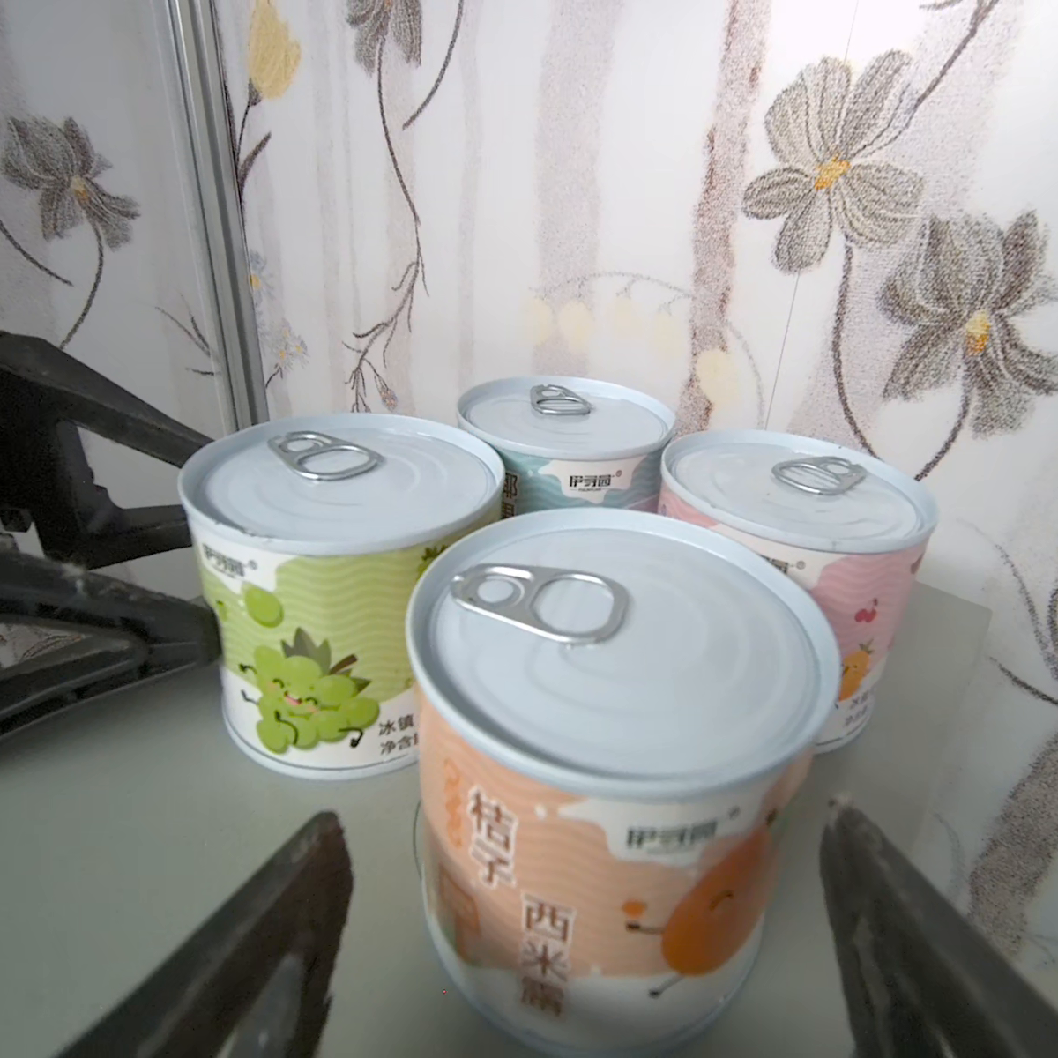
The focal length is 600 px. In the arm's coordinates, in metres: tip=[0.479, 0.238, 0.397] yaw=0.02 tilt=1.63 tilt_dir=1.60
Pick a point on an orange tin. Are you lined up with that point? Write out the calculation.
Orange tin: pixel (621, 642)
Spot straight below the gripper: (576, 848)
Error right in the image ≈ 0.005 m
Error up in the image ≈ 0.021 m
Image right, in the arm's axes = (cos(yaw), sin(yaw)) = (cos(0.02), sin(0.02)) = (1.000, 0.020)
Image up, in the arm's axes = (-sin(yaw), cos(yaw)) = (-0.020, 1.000)
Move = error right × image right + error up × image up = 0.005 × (1.000, 0.020) + 0.021 × (-0.020, 1.000) = (0.005, 0.021) m
New position = tip + move = (0.479, 0.238) + (0.005, 0.021) = (0.484, 0.259) m
Distance to move = √(0.005² + 0.021²) = 0.022 m
Lined up (within 0.02 m)? 0.022 ≥ 0.02, so no
